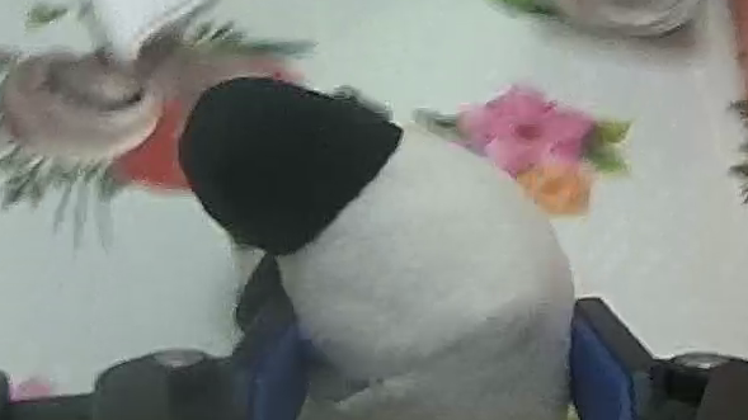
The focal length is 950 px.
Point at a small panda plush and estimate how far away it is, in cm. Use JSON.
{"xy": [426, 279], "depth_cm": 13.8}
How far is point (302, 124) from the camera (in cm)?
14.8
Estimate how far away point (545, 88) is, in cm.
30.6
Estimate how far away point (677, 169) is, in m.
0.281
